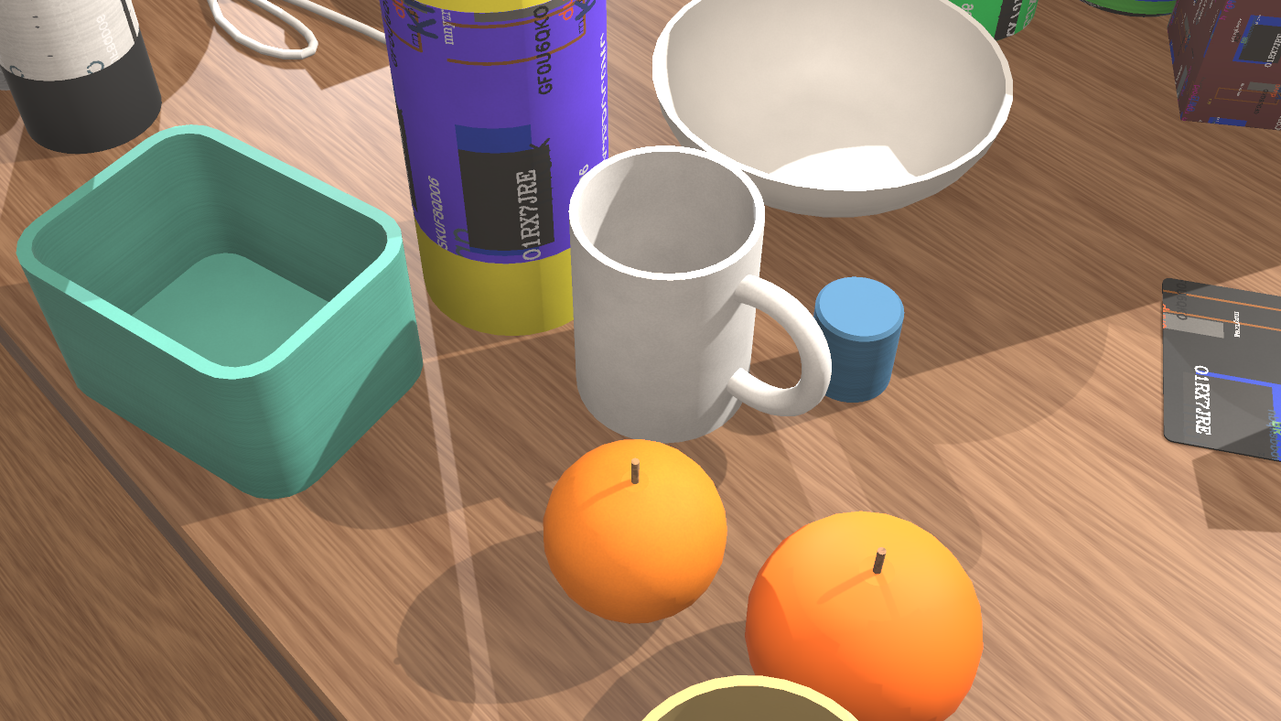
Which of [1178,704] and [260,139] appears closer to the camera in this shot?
[1178,704]

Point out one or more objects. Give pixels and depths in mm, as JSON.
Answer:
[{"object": "mug", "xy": [679, 324], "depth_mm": 465}, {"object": "bowl", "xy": [834, 97], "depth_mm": 639}]

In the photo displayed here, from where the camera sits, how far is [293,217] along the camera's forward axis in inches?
20.72

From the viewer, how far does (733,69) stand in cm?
63.6

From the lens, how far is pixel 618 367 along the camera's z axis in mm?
488

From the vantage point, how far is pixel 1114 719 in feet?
1.45

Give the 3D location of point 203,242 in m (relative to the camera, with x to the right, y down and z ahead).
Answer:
(-0.176, -0.048, 0.564)

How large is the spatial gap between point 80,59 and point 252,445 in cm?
21.5

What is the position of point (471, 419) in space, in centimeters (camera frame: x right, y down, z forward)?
(-6.3, 2.2, 52.0)

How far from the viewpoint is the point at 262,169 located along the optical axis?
0.52 m

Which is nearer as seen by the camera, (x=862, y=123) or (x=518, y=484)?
(x=518, y=484)

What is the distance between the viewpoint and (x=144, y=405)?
1.633 ft

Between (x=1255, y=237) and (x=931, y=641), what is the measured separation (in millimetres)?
292

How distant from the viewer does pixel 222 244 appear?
56.9 centimetres

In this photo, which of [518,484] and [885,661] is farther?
[518,484]

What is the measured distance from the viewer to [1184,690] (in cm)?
44.9

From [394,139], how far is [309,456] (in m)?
0.19

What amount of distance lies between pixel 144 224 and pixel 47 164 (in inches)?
4.35
